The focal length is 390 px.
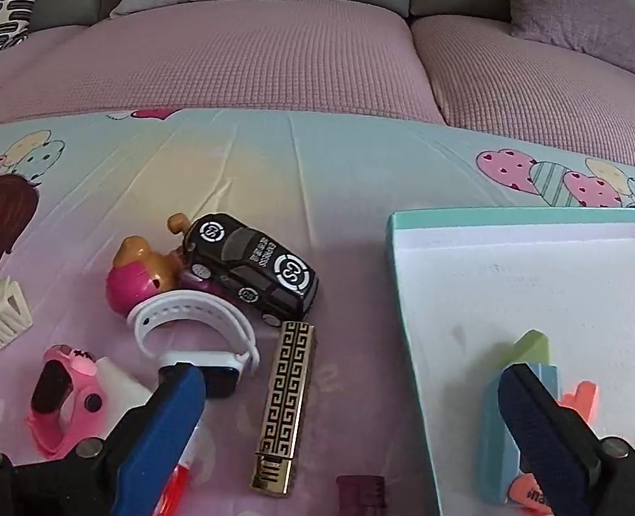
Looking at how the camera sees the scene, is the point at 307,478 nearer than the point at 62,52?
Yes

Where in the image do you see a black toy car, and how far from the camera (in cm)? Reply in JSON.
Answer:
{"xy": [250, 262], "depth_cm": 17.8}

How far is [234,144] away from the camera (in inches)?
11.70

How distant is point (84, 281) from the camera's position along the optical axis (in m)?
0.212

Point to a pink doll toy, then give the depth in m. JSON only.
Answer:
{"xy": [139, 275], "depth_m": 0.177}

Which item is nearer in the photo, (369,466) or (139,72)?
(369,466)

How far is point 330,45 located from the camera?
1.527 ft

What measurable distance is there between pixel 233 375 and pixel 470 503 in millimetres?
121

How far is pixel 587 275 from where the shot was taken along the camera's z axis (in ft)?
0.695

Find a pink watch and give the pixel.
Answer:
(64, 398)

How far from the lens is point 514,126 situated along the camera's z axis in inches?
15.30

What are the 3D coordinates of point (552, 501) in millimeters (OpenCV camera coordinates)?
(55, 59, 66)

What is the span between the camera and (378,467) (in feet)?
0.503

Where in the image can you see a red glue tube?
(161, 508)

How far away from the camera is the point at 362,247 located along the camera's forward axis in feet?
0.762

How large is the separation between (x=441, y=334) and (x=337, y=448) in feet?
0.262

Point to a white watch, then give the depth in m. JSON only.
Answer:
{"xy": [193, 332], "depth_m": 0.197}

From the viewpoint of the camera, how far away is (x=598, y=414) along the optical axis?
0.155 m

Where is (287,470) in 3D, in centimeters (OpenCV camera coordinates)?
(-1.3, 8.4, 13.8)

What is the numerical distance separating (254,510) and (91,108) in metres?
0.443

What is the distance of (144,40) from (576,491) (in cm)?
66.6

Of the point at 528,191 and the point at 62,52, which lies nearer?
the point at 528,191

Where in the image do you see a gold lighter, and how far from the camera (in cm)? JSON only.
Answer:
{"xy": [284, 405], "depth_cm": 15.5}
